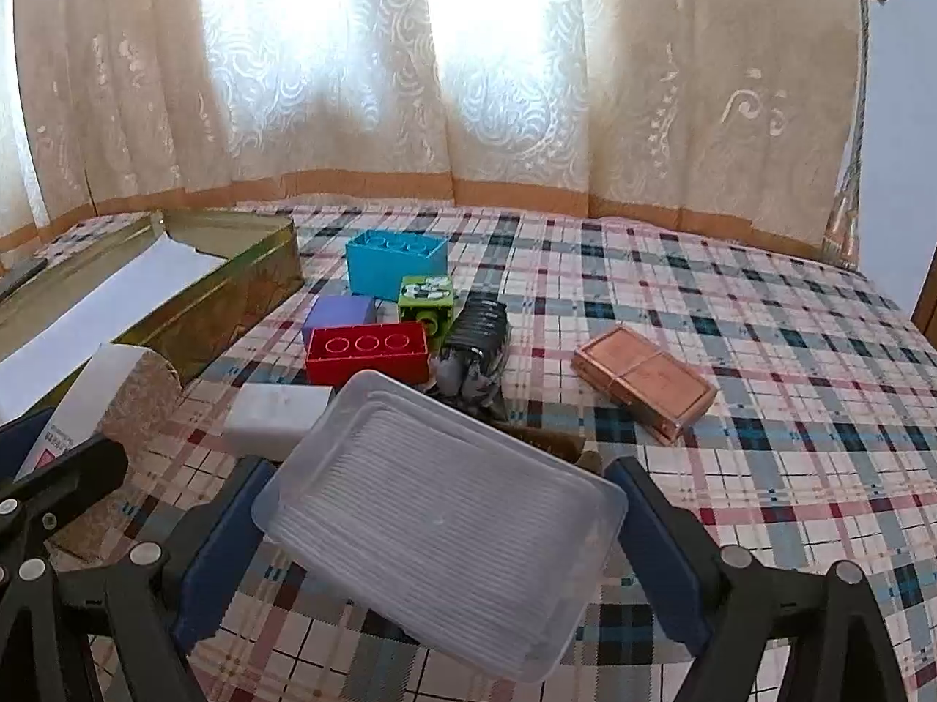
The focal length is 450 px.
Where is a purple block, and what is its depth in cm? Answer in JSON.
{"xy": [332, 310], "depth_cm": 27.1}
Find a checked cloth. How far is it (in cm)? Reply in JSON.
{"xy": [316, 676], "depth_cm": 11.5}
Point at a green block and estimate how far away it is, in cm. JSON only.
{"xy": [426, 296], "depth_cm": 25.7}
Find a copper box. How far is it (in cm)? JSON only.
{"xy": [667, 395], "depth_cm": 20.3}
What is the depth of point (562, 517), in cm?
9.5
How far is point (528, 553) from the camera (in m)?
0.09
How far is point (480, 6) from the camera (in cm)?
34.1
